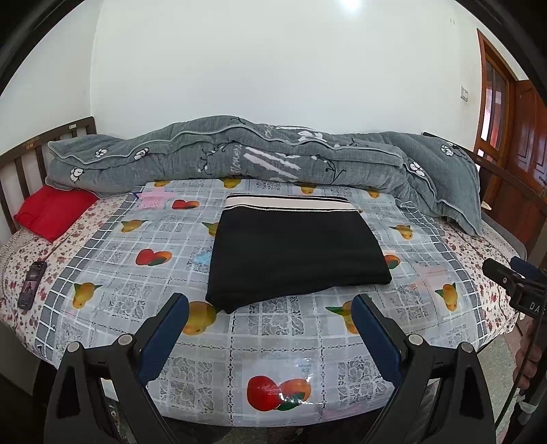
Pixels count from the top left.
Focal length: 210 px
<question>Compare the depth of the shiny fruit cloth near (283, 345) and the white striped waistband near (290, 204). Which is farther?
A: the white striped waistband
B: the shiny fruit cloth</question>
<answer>A</answer>
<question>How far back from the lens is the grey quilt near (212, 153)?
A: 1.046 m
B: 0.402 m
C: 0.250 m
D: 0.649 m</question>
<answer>D</answer>
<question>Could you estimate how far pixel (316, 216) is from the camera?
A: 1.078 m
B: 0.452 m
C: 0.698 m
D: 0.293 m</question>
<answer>B</answer>
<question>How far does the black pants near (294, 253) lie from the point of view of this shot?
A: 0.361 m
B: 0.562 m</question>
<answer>A</answer>
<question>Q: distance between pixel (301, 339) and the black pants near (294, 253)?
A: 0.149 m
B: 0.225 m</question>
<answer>A</answer>
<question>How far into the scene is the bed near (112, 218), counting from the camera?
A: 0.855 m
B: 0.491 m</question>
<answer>B</answer>
